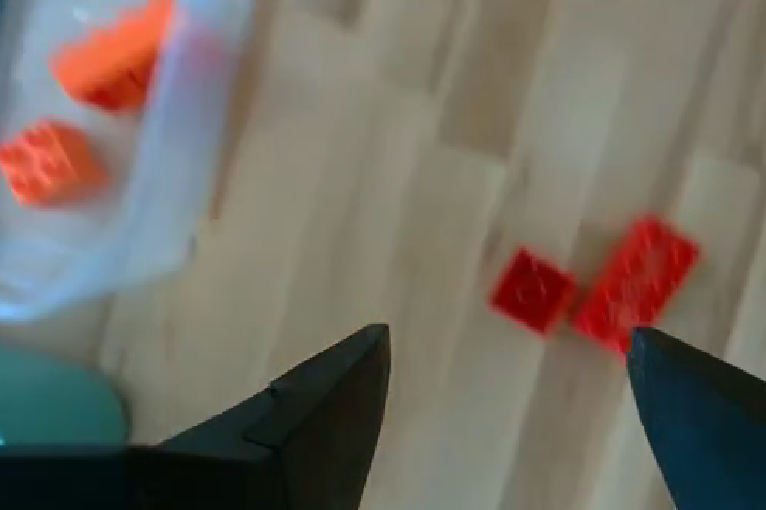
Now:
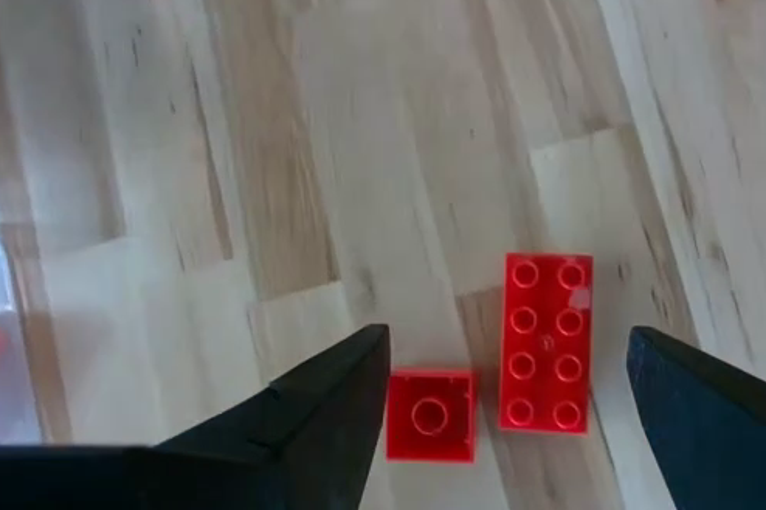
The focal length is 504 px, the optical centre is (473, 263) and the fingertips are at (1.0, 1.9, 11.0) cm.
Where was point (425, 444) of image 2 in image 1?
[519, 308]
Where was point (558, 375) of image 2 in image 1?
[635, 312]
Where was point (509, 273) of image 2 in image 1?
[636, 228]
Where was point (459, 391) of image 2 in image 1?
[560, 286]
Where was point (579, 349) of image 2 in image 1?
[657, 303]
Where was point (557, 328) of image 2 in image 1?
[651, 281]
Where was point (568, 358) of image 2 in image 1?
[647, 305]
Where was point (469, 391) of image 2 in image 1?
[565, 290]
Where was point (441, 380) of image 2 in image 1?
[552, 273]
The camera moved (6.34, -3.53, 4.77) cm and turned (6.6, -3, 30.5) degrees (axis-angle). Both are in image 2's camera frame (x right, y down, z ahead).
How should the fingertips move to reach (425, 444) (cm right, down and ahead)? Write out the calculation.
In image 1: (519, 308)
Lens distortion: small
With the camera's turn undone = (519, 308) rotated by (-6.6, 3, -30.5) degrees = (578, 328)
Shift in x = 578 - 425 = 153 px
Pixels from centre = 578 - 473 = 105 px
Depth = (focal length × move right - pixels from centre × move ahead) / shift = (504 × 6.34 - 105 × 4.77) / 153 = (3195.36 - 500.85) / 153 = 2694.51 / 153 = 17.6 cm
Right of the camera = (x - centre x) × depth / focal length = (425 - 473) × 17.6 / 504 = -1.7 cm
Down from the camera = (y - centre y) × depth / focal length = (444 - 263) × 17.6 / 504 = 6.3 cm
Offset = (right, down, depth) - fingertips = (-1.7, 6.3, 17.6) - (1.0, 1.9, 11.0) = (-2.7, 4.4, 6.6) cm
Between the fingers? no
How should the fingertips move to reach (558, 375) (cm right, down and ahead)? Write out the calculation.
In image 1: (635, 312)
Lens distortion: small
With the camera's turn undone = (635, 312) rotated by (-6.6, 3, -30.5) degrees = (683, 271)
Shift in x = 683 - 558 = 125 px
Pixels from centre = 683 - 473 = 210 px
Depth = (focal length × move right - pixels from centre × move ahead) / shift = (504 × 6.34 - 210 × 4.77) / 125 = (3195.36 - 1001.7) / 125 = 2193.66 / 125 = 17.5 cm
Right of the camera = (x - centre x) × depth / focal length = (558 - 473) × 17.5 / 504 = 3.0 cm
Down from the camera = (y - centre y) × depth / focal length = (375 - 263) × 17.5 / 504 = 3.9 cm
Offset = (right, down, depth) - fingertips = (3.0, 3.9, 17.5) - (1.0, 1.9, 11.0) = (2.0, 2.0, 6.5) cm
Between the fingers? no
